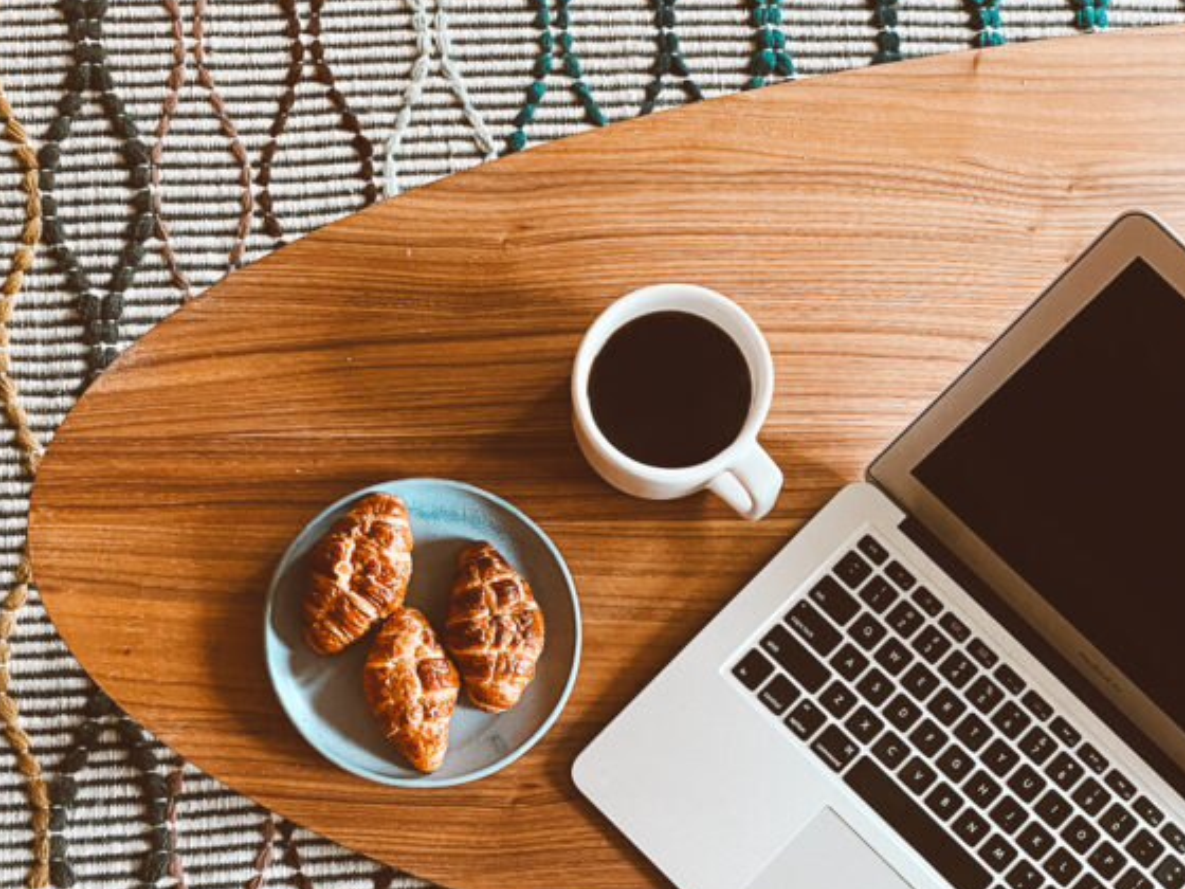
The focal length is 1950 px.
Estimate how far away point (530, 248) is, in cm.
101.5
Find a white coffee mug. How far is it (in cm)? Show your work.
Location: (743, 447)
Edge pixels: (631, 293), (741, 517)
Apparent size = √((741 − 631)² + (517 − 293)²) = 250 px
True size ≈ 12.3 cm
Depth = focal length × true size ÷ apparent size = 1950 × 12.3 ÷ 250 = 95.9 cm
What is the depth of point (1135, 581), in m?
0.93
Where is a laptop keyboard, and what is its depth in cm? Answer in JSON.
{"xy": [991, 786], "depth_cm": 99.7}
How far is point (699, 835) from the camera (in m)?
0.99
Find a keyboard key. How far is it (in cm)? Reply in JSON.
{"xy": [921, 830], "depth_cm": 99.4}
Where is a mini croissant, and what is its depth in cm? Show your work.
Location: (494, 627)
Edge pixels: (483, 540), (502, 712)
Apparent size = √((502 − 483)² + (712 − 540)²) = 173 px
True size ≈ 8.6 cm
Depth = focal length × true size ÷ apparent size = 1950 × 8.6 ÷ 173 = 96.9 cm
